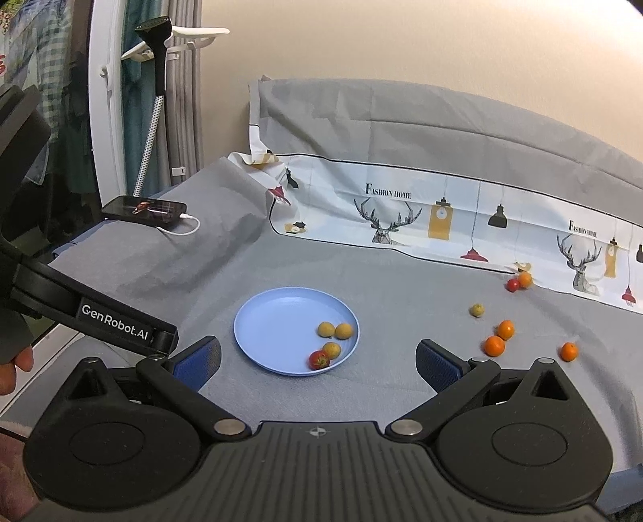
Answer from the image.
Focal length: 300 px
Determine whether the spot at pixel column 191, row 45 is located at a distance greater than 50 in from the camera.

no

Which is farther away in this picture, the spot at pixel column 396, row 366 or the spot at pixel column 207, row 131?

spot at pixel column 207, row 131

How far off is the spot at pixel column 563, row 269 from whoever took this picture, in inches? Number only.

25.3

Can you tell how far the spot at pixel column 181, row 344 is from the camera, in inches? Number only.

16.8

